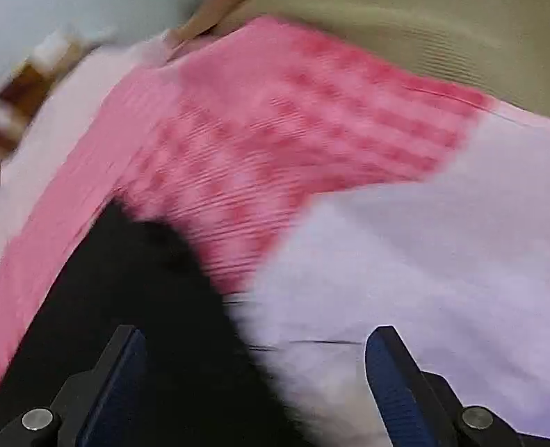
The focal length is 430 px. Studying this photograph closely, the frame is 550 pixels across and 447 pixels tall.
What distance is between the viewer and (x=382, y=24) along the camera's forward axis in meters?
0.296

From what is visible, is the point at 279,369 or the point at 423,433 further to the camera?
the point at 279,369

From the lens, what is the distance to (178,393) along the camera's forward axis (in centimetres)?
20.3

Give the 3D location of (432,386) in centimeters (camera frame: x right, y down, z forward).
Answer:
(3.6, 3.7, 8.8)

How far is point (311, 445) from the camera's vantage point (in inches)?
6.33

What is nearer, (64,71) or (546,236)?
(546,236)

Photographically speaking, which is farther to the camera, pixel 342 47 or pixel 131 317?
pixel 342 47

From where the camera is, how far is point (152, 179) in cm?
29.6

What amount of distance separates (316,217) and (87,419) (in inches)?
5.91

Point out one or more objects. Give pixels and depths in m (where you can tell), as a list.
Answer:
- sheet [464,278]: 0.162 m
- pants [144,375]

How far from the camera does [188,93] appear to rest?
32.8 centimetres

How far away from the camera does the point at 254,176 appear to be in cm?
24.0

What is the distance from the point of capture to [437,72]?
272mm

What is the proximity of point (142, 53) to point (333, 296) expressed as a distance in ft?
1.421

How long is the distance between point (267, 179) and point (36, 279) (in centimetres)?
25.0

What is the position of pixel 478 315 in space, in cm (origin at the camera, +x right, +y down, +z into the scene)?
(8.0, 3.6, 15.2)

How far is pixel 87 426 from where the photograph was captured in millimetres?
71

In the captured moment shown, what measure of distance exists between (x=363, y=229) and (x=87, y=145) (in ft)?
1.016
